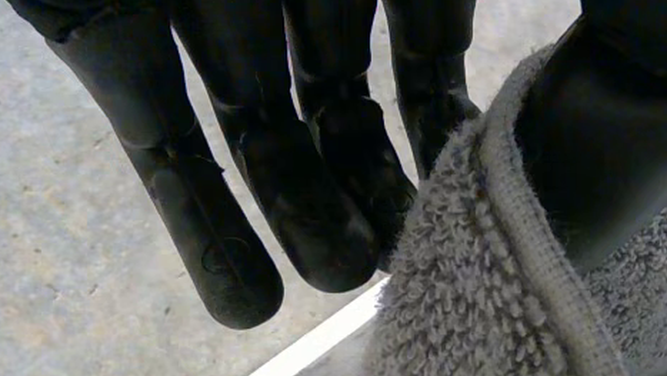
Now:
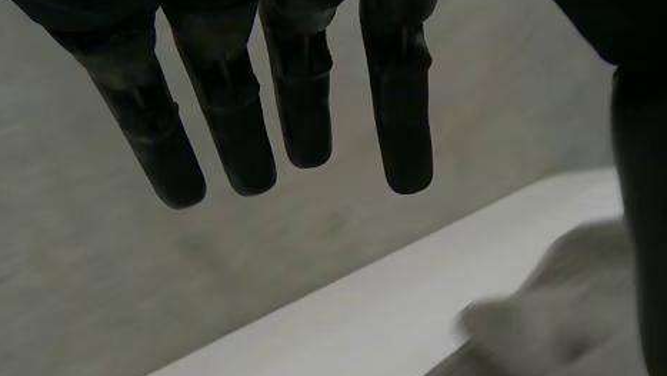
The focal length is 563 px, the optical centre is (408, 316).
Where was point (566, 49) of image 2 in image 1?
out of view
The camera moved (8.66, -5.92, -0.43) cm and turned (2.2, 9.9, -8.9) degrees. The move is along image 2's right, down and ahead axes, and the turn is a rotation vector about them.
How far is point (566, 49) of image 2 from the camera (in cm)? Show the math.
Same point in image 1: out of view, so can't triangulate
Depth ≈ 100.1 cm
